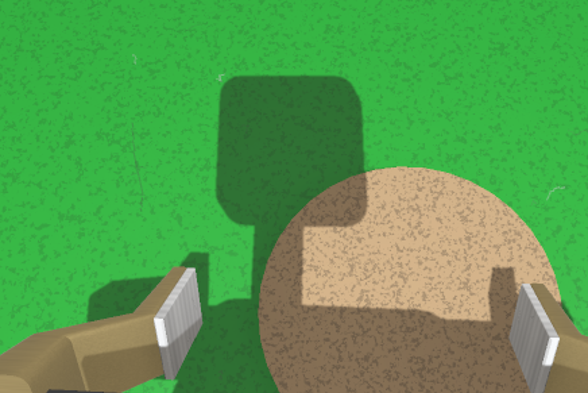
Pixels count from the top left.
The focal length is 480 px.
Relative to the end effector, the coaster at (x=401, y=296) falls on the right.
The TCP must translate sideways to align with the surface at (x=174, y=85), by 0.068 meters left.
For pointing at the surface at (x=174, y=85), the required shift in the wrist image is up.
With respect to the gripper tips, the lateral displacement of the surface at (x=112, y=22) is 0.094 meters left.
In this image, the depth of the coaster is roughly 0.150 meters.
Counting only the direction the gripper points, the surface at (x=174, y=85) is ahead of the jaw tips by 0.065 meters.
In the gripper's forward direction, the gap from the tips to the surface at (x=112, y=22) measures 0.083 meters.
